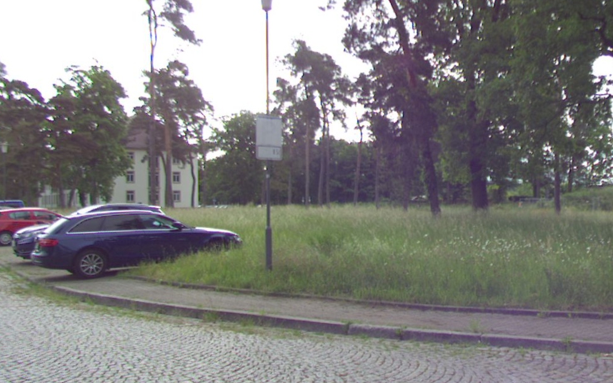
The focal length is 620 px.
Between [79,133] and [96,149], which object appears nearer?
[96,149]

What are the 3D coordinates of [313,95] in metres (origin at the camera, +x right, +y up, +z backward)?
(1.09, 10.51, -71.43)

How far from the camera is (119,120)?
82312 mm

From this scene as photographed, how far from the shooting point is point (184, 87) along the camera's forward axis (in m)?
75.9

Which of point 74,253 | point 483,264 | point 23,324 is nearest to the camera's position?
point 23,324

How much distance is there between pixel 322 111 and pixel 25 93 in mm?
30462

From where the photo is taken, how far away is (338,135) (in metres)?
79.0

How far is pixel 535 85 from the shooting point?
58.2 ft

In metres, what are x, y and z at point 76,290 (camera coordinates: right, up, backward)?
(-4.18, -1.79, -12.50)

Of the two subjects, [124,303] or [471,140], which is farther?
[471,140]

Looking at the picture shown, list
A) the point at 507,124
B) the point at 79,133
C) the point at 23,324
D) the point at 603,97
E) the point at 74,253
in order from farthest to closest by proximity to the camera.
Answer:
the point at 79,133, the point at 507,124, the point at 603,97, the point at 74,253, the point at 23,324

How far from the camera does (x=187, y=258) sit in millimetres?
13667

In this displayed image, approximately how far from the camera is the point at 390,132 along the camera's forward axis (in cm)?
3405

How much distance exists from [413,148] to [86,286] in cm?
2386

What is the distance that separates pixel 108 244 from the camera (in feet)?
48.4

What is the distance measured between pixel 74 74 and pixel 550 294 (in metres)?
80.6

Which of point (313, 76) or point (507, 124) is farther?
point (313, 76)

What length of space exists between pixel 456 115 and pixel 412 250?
97.7ft

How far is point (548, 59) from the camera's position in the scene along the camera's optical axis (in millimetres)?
18640

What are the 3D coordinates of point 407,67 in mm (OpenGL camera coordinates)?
(5256, 6273, -32011)

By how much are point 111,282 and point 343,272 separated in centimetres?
588

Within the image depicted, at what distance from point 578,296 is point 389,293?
2755 millimetres

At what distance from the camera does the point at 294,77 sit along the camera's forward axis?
72822mm
